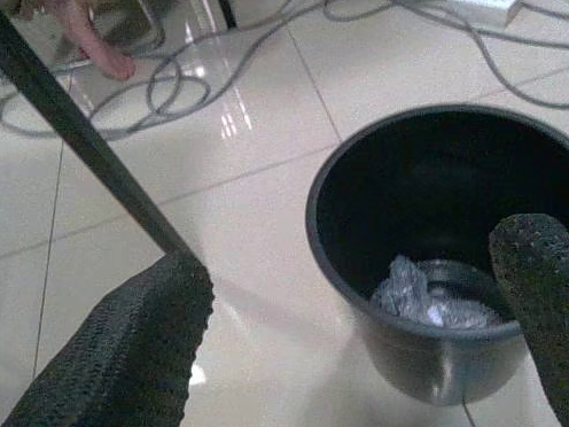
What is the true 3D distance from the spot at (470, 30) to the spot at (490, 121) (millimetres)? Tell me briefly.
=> Approximately 626 mm.
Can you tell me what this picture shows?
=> Two dark, textured gripper fingers reach over a shiny, pale tiled floor beside a round black bin with crumpled, shiny grey material inside, while grey cables and part of someone's bare foot appear in the background.
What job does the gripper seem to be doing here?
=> Probably putting rubbish in a bin or taking it out.
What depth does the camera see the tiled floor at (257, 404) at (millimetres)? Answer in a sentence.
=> The tiled floor at (257, 404) sits about 604 mm away.
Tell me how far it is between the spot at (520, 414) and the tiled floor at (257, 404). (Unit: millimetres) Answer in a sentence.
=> They're about 322 mm apart.
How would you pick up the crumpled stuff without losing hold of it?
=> Reach in from above and pinch a raised fold.
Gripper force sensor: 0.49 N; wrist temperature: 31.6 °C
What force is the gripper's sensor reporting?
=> 0.49 N
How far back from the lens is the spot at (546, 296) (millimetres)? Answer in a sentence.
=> That's 79 mm.
